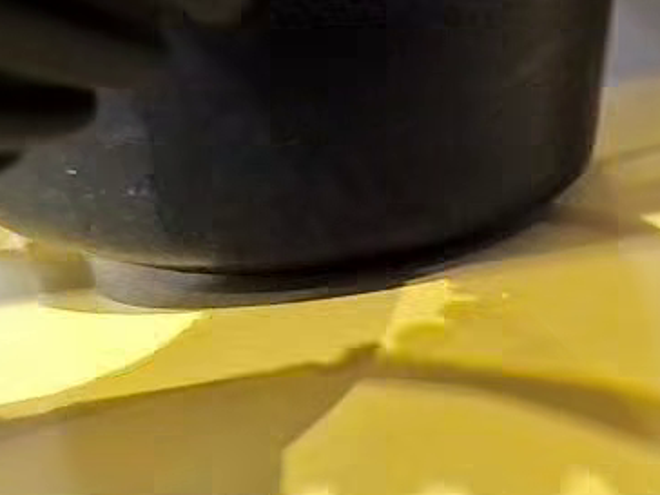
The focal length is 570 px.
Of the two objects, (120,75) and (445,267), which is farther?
(445,267)

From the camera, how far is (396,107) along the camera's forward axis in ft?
0.364

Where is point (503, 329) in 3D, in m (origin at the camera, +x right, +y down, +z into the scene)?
(0.029, 0.014, 0.095)

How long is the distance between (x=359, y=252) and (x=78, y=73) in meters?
0.062

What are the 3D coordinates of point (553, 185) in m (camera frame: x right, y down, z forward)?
(0.052, -0.014, 0.130)

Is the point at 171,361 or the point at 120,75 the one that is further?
the point at 171,361

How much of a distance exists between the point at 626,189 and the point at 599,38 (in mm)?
43

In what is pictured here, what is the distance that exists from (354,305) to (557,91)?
0.062 metres

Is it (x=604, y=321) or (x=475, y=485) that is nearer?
(x=475, y=485)

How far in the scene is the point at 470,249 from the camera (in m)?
0.126

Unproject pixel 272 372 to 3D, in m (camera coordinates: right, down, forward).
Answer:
(-0.009, 0.021, 0.095)

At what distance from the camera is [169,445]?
3.26 inches

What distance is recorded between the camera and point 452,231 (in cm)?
11.8

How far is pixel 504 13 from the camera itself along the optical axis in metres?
0.101

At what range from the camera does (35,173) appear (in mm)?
125

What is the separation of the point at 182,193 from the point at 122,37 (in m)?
0.055

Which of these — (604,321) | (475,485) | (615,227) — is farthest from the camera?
(615,227)

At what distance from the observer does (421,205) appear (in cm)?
11.4

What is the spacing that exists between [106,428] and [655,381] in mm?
81

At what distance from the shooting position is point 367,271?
0.381 feet

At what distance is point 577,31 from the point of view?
0.382ft

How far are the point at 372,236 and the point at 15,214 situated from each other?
0.274 ft

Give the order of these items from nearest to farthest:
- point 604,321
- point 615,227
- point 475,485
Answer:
point 475,485, point 604,321, point 615,227
